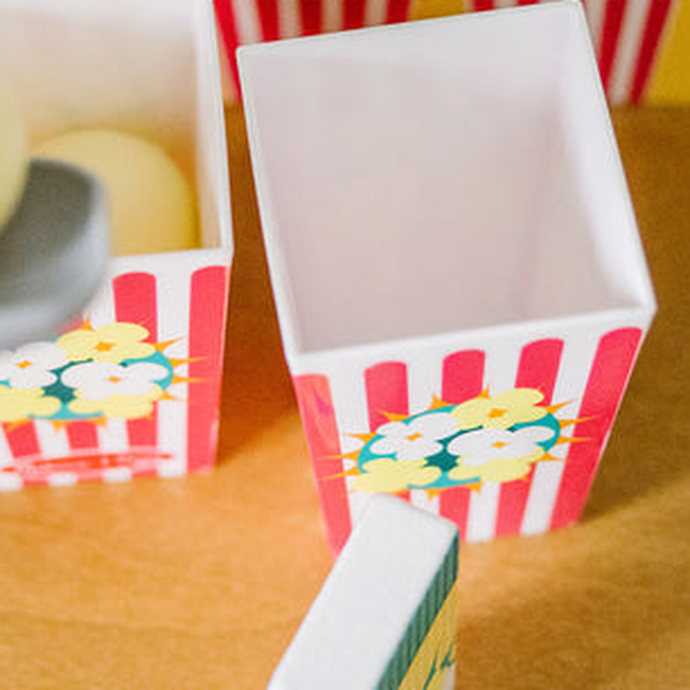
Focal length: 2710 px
Question: From end to end, how long is the tipped popcorn box @ x=452, y=260?
Answer: 0.100 m

Question: How far is the tipped popcorn box @ x=452, y=260 from me, looking through this camera?
Answer: 0.565 m

Question: I need the width of the tipped popcorn box @ x=452, y=260.
Answer: 0.071 m

